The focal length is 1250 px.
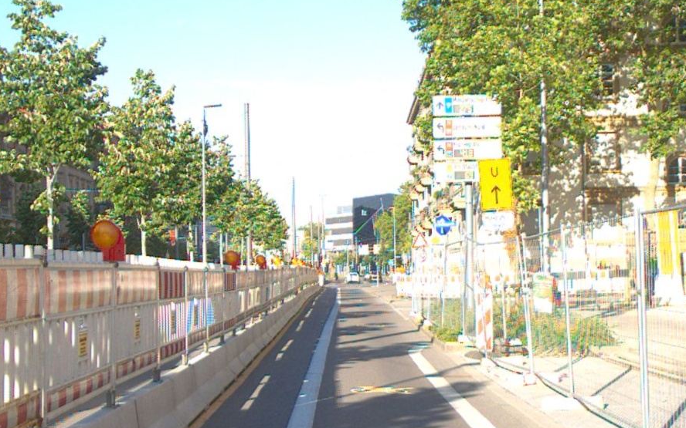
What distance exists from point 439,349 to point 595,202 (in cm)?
3377

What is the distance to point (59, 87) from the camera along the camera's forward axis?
20281mm

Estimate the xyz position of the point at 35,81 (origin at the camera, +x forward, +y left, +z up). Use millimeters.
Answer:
(20629, 5039, 2068)

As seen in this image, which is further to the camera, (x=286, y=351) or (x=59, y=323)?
(x=286, y=351)

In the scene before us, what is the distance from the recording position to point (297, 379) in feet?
62.2

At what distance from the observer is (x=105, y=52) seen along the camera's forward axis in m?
21.0

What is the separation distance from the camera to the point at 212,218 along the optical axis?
5015 centimetres

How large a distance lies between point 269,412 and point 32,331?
25.0 ft

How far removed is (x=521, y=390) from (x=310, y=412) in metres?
4.06

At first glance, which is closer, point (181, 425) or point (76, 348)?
point (76, 348)

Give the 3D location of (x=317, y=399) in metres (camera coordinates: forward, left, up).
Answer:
(15.93, 0.34, -2.26)

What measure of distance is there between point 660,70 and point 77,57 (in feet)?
113

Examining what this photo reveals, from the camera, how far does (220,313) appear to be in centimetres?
1747

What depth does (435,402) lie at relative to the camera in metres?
15.5

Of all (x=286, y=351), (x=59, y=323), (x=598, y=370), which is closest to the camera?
(x=59, y=323)

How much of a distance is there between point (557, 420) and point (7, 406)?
27.5ft

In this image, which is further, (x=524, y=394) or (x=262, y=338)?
(x=262, y=338)

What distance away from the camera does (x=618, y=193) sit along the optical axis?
5866 centimetres

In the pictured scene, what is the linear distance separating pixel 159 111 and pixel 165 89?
2.03 feet

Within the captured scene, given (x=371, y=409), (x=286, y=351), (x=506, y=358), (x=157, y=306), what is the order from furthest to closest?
1. (x=286, y=351)
2. (x=506, y=358)
3. (x=371, y=409)
4. (x=157, y=306)

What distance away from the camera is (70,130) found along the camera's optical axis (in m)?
20.5

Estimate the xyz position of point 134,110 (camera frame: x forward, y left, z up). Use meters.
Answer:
(30.13, 4.99, 2.35)

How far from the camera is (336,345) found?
2823 cm
